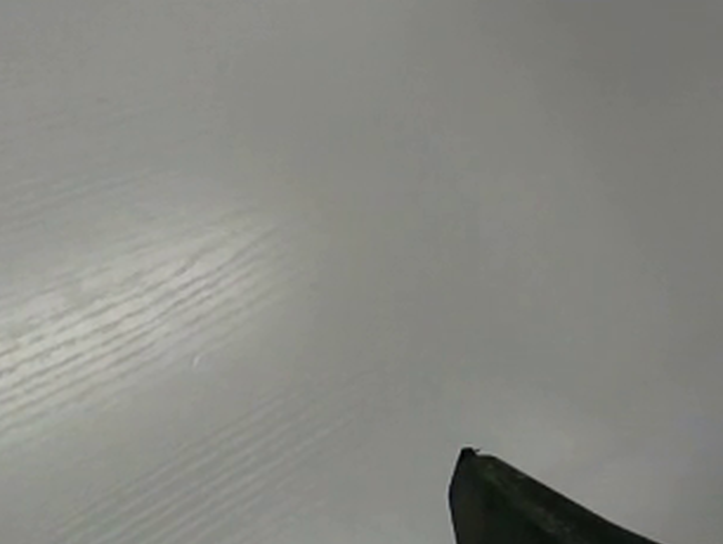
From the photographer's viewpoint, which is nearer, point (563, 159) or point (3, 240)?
point (3, 240)

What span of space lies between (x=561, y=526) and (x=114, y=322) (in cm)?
25.6

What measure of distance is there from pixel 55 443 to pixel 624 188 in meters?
0.345

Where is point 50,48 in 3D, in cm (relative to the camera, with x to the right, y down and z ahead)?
(-11.9, -8.6, 35.0)

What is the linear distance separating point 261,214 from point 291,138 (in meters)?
0.040

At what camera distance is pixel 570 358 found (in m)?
0.475

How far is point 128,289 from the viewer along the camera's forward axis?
13.60 inches

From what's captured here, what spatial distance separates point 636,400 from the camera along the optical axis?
1.630ft

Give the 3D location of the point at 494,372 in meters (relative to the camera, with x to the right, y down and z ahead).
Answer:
(0.061, 0.048, 0.444)

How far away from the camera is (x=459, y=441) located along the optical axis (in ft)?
1.386

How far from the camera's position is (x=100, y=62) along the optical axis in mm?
362

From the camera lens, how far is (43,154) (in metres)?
0.338

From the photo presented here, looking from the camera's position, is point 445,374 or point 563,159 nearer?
point 445,374

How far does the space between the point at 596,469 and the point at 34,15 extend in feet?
1.087

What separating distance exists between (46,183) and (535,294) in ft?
0.807

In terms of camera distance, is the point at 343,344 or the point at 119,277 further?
the point at 343,344

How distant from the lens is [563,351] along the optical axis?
47.4cm

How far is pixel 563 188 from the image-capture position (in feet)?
1.643

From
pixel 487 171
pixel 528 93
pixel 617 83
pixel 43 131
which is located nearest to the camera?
pixel 43 131

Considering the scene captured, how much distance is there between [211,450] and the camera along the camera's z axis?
1.148ft

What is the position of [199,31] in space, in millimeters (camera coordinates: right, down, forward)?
(-68, -100, 393)

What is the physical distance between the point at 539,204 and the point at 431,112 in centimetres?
7.6

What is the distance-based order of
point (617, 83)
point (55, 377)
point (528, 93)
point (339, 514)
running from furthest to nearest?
point (617, 83), point (528, 93), point (339, 514), point (55, 377)
